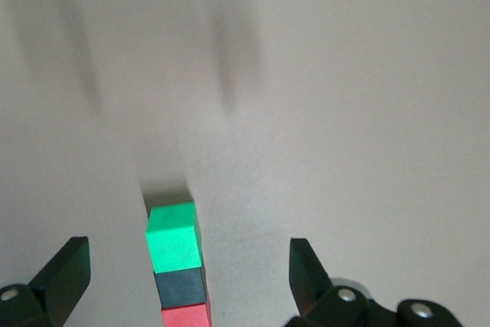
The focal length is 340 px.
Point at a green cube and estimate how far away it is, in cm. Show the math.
Location: (172, 230)
Edge pixels: (168, 206), (178, 269)
Size in pixels = sqrt((178 - 168)**2 + (269 - 206)**2) = 64 px
True size ~ 4.5 cm
Distance from the camera = focal length * true size / size in pixels = 340 * 4.5 / 64 = 23.9 cm
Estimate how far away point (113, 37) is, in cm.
23.1
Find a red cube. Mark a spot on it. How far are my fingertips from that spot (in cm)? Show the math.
Where the fingertips would meet: pixel (190, 260), depth ~ 16.4 cm
Red cube: pixel (186, 321), depth ~ 23.9 cm
Ahead = object depth - fingertip depth = 23.9 - 16.4 = 7.5 cm
Right of the fingertips ~ -0.7 cm
Down from the fingertips ~ 7.2 cm
Total distance = sqrt(ahead**2 + right**2 + down**2) = sqrt(7.5**2 + (-0.7)**2 + 7.2**2) = 10.4 cm
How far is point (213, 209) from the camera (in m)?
0.270
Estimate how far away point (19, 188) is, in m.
0.263
